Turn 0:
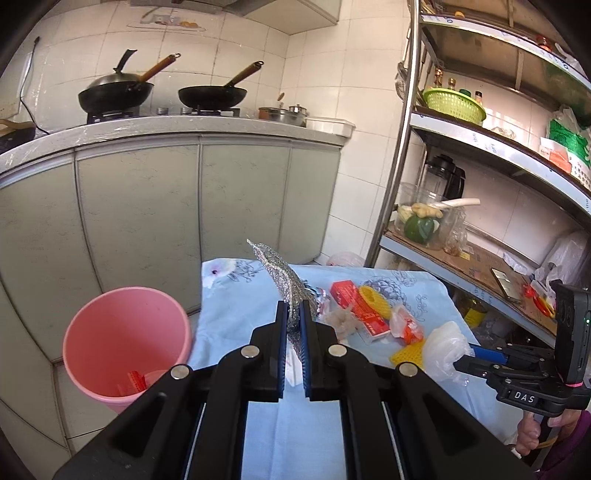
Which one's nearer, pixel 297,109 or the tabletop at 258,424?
tabletop at 258,424
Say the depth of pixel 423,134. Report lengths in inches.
22.8
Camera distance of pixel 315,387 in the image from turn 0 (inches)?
2.6
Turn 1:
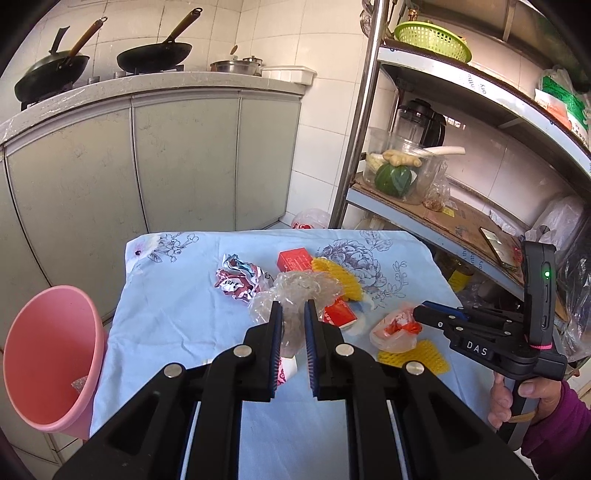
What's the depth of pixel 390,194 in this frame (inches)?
20.8
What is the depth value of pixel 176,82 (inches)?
17.5
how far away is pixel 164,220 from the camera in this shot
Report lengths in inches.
26.7
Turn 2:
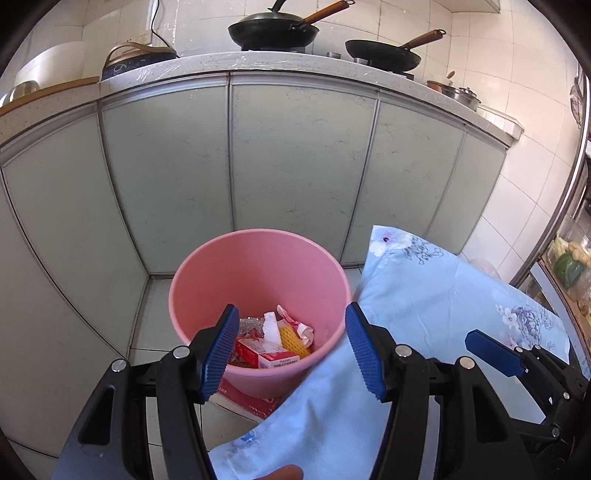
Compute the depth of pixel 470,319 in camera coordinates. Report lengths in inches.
10.0
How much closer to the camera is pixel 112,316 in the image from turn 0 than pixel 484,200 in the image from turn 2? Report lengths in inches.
20.3
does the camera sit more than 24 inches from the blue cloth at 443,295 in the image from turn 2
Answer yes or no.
No
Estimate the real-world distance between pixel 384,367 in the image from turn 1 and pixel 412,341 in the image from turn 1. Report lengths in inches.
7.0
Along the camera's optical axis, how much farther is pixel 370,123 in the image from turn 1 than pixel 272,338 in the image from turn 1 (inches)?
28.1
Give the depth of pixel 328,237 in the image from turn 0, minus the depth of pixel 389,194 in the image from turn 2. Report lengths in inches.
24.8
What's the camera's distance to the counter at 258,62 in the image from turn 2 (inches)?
15.4
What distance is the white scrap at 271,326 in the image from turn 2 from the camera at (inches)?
14.0
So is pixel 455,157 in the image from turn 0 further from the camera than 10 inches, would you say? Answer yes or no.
Yes
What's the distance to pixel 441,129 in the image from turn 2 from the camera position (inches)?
22.5
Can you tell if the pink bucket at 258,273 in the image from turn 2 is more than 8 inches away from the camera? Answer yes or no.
Yes
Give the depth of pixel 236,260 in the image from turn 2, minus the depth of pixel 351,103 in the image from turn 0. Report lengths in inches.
-25.1
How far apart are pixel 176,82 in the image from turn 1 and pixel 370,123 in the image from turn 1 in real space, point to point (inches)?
29.1
